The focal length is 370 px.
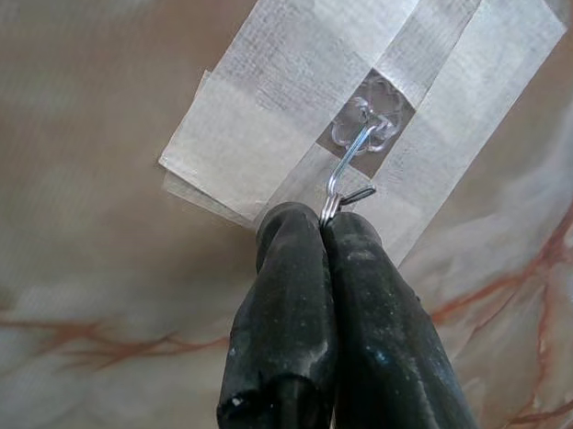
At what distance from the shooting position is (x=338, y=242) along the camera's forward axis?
0.302ft

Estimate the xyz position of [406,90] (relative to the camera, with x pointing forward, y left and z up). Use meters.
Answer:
(0.107, -0.035, 0.037)

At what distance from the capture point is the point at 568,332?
0.24 meters

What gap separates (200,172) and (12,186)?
1.74 inches

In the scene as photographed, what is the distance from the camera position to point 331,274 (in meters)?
0.07

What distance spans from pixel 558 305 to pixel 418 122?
17.0cm

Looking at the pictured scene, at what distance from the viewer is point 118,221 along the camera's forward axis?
0.328ft

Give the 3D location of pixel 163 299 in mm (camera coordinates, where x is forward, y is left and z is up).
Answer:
(118, 40, -27)

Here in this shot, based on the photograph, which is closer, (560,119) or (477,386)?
(560,119)

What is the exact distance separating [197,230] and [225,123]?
3.3 centimetres

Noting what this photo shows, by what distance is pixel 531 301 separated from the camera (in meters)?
0.20

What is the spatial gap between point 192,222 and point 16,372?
76 mm

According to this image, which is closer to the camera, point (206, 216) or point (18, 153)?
point (18, 153)

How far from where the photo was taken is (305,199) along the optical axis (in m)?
0.12

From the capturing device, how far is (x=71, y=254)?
100 mm

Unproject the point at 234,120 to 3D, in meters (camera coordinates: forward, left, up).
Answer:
(0.096, 0.014, 0.025)

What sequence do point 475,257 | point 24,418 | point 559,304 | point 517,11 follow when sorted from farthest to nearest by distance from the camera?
point 559,304
point 475,257
point 24,418
point 517,11

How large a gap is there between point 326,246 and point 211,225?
1.41 inches

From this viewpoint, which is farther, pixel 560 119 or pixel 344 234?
pixel 560 119

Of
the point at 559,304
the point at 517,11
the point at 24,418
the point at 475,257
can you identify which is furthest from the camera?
the point at 559,304

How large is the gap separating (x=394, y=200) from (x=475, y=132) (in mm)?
35

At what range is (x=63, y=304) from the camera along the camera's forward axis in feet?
0.35

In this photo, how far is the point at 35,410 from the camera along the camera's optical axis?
128mm
